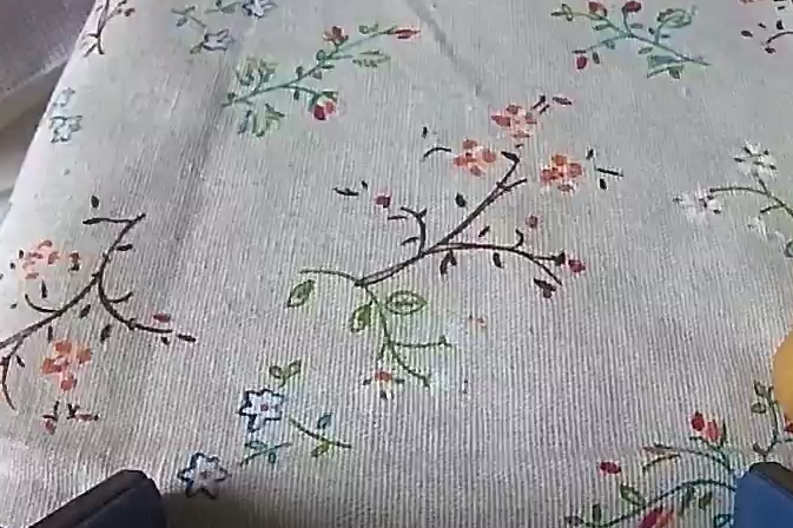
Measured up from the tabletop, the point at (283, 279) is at 0.0 cm.
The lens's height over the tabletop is 15.3 cm.
